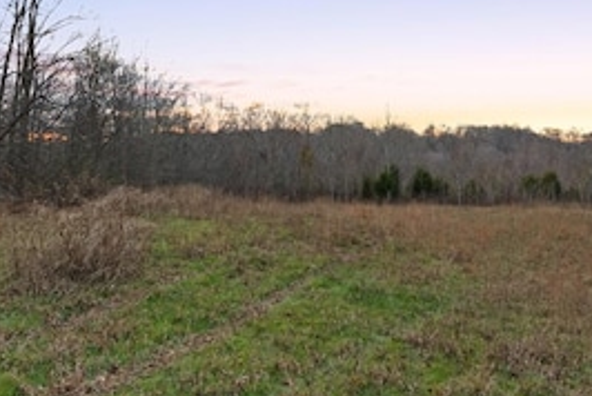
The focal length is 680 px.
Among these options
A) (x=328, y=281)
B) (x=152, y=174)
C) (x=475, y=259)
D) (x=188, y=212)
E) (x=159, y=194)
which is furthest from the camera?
(x=152, y=174)

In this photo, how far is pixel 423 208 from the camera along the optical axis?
24.1 metres

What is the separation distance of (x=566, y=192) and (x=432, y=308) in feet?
76.8

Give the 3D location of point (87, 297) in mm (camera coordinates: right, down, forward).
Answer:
(-2163, 1021, 7910)

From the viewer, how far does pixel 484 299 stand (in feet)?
29.6

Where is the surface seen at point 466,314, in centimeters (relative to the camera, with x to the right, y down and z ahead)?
(211, 142, 824)

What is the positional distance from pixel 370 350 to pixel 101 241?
374 cm

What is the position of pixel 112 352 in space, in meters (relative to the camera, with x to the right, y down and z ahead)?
(-1.50, 1.28, 6.28)

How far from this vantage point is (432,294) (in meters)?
9.20

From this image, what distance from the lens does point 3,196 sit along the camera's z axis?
16115 mm

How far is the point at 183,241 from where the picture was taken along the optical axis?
1134 centimetres

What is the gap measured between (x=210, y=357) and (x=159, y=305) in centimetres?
177

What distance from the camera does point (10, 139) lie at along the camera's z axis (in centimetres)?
2046

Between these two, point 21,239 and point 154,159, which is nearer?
point 21,239

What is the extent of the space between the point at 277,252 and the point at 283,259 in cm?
49

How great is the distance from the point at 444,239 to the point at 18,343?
373 inches

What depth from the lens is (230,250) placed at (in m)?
10.9

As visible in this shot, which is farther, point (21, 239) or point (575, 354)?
point (21, 239)

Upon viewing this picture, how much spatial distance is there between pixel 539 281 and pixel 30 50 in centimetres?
1716

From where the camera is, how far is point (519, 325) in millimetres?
7743

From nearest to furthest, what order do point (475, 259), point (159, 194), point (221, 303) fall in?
point (221, 303) < point (475, 259) < point (159, 194)

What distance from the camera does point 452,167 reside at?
31313 millimetres
